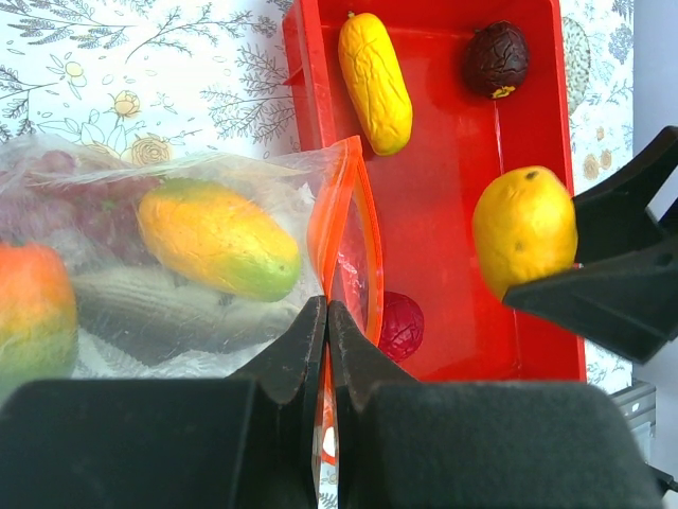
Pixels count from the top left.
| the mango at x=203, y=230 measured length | 4.3 in |
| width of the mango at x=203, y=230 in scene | 2.4 in |
